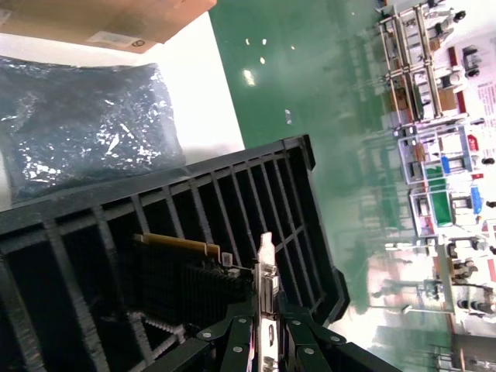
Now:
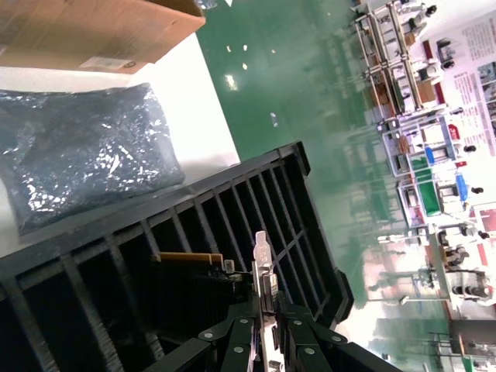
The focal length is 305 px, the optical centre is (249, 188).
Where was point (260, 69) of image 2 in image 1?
[278, 65]
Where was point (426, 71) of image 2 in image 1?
[449, 79]
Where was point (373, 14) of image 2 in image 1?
[399, 16]
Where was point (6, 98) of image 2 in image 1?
[9, 65]
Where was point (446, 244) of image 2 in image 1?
[455, 256]
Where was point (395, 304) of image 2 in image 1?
[397, 312]
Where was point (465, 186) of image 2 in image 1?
[480, 199]
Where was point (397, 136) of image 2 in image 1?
[414, 142]
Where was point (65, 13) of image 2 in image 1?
out of view
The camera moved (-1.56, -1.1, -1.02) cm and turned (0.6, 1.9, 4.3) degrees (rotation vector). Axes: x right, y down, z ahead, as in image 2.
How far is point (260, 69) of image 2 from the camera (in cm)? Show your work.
In image 1: (278, 65)
Lens distortion: small
Without the rotation = (278, 65) rotated by (-0.6, -1.9, -4.3) degrees = (259, 68)
Shift in x = 259 - 260 = -1 px, too small to triangulate
Depth by eye ≈ 247.8 cm
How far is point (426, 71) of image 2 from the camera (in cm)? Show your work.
In image 1: (449, 79)
Lens distortion: small
Without the rotation = (449, 79) rotated by (-0.6, -1.9, -4.3) degrees = (426, 71)
Shift in x = 426 - 426 = 0 px, too small to triangulate
Depth by eye ≈ 569.6 cm
